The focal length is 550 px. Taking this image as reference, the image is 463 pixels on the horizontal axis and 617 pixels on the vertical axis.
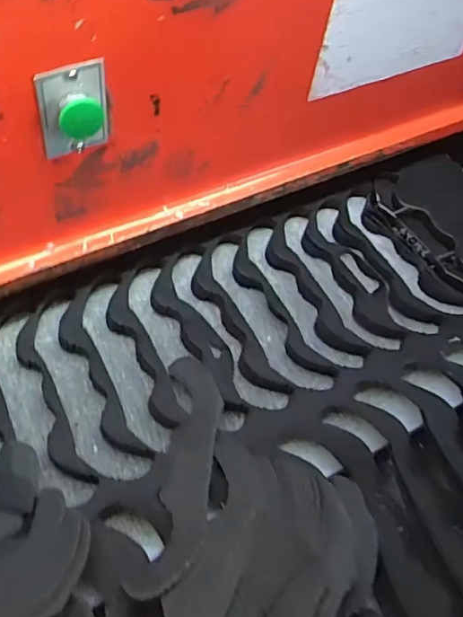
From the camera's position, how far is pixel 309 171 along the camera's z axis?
27.48 inches

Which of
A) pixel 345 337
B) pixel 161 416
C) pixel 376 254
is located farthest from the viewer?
pixel 376 254

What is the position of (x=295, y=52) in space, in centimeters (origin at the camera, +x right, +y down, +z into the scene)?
(6.7, -26.6, 54.5)

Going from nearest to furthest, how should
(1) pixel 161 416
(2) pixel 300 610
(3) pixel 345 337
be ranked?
(2) pixel 300 610, (1) pixel 161 416, (3) pixel 345 337

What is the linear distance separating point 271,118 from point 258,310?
0.745 ft

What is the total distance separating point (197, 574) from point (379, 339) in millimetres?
332

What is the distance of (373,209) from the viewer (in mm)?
770

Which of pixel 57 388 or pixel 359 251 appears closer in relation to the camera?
pixel 57 388

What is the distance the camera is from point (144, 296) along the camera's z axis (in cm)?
66.9

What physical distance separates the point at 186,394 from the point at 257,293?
6.26 inches

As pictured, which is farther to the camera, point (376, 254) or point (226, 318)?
point (376, 254)

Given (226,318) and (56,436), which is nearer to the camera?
(56,436)

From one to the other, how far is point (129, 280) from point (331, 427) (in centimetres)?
27.6

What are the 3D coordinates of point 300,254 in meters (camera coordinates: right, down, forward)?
(0.089, -0.074, 0.738)

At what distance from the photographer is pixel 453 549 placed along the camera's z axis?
0.551 m

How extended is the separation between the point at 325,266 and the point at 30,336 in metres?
0.374

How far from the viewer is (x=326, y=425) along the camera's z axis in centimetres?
60.5

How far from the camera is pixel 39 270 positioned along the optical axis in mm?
566

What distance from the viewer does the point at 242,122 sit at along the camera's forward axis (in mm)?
573

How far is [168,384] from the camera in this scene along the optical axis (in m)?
0.591

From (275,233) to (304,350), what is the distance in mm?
174

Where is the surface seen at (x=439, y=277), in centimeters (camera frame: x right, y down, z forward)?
(25.7, -4.3, 72.1)

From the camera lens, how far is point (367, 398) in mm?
640
